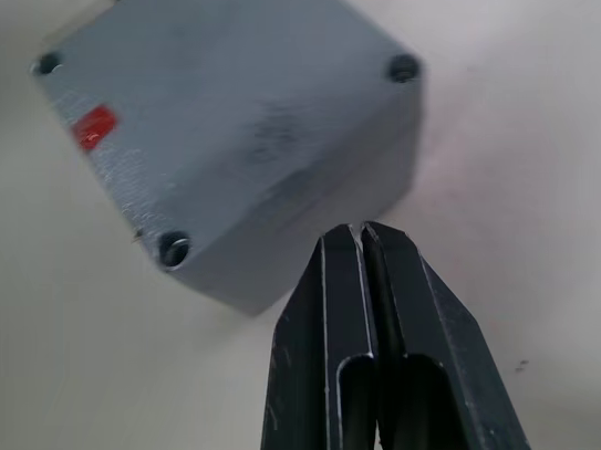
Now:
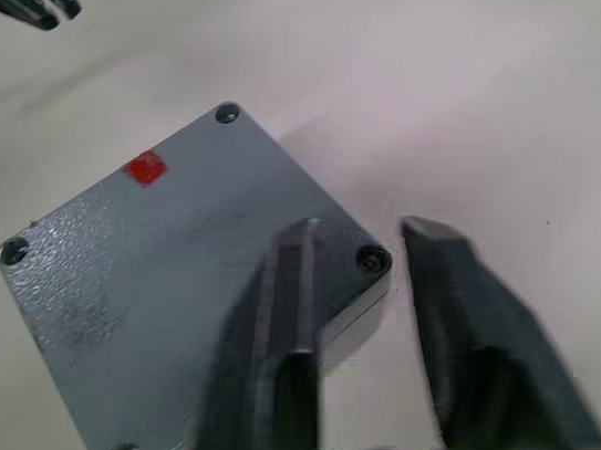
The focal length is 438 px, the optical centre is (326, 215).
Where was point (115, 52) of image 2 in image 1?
out of view
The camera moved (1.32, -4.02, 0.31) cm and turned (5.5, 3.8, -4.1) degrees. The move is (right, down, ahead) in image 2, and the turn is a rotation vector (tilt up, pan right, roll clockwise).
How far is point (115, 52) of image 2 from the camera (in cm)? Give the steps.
Match in image 1: out of view, so can't triangulate
Depth by eye ≈ 21.2 cm
